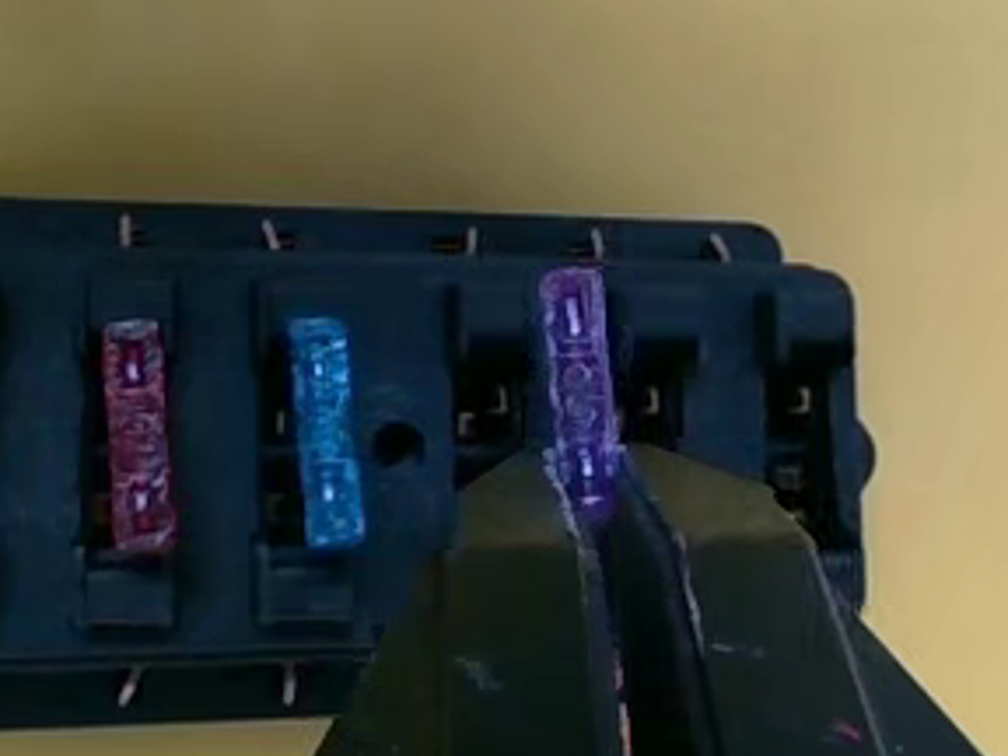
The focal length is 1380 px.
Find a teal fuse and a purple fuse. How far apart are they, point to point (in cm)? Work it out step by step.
Teal fuse: at (313, 337), depth ~ 12.0 cm
Purple fuse: at (586, 425), depth ~ 11.0 cm
Gap in the image plane ~ 2.4 cm
Depth gap = 12.0 - 11.0 = 1.0 cm
Distance = sqrt(gap in the image plane**2 + depth gap**2) = sqrt(2.4**2 + 1.0**2) = 2.6 cm
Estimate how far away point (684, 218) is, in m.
0.16
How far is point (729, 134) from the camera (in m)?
0.16
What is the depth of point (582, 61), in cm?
15.5
